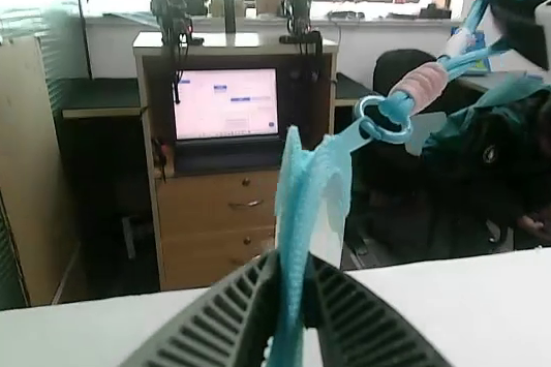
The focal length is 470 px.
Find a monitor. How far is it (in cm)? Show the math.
Position in the image: (223, 103)
Edges: (173, 105), (276, 101)
Size in the image = sqrt((276 - 173)**2 + (105 - 101)**2) = 103 px
Actual size ~ 32.3 cm
Depth = focal length * actual size / size in the image = 470 * 32.3 / 103 = 147.4 cm
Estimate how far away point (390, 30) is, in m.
2.50
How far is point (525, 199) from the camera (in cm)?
159.1
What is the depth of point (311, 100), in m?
1.49
